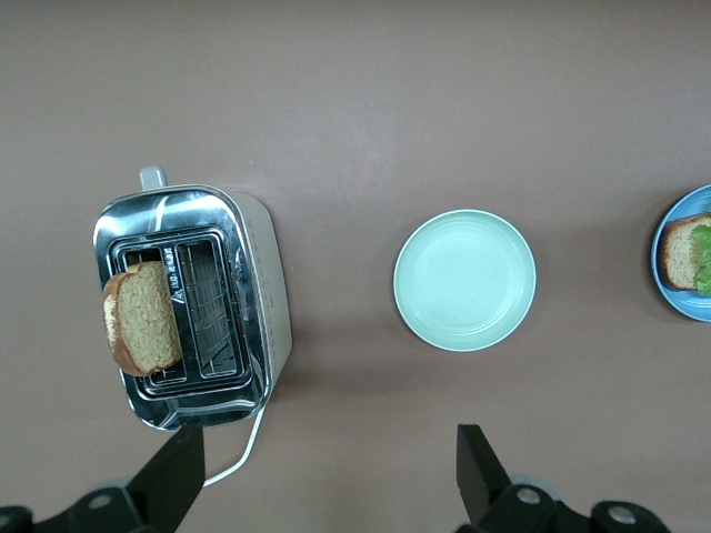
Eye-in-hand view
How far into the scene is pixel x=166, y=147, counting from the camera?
23.1 inches
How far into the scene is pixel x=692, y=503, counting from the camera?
26.2 inches
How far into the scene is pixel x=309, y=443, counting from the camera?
25.3 inches
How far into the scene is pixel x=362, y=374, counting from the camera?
24.9 inches
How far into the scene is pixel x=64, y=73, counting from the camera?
22.5 inches
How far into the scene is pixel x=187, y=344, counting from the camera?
17.1 inches
